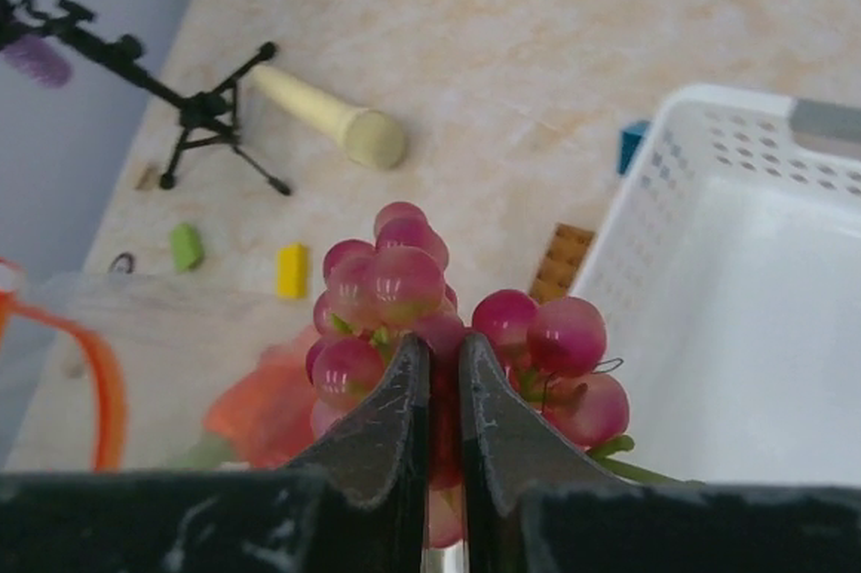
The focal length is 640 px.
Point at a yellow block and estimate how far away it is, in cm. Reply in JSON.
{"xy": [294, 254], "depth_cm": 55.9}
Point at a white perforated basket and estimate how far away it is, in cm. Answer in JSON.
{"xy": [836, 279], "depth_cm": 35.7}
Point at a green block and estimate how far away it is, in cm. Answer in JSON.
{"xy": [186, 239], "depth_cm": 63.8}
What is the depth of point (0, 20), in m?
0.52
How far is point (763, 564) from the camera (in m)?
0.03
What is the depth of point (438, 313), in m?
0.15
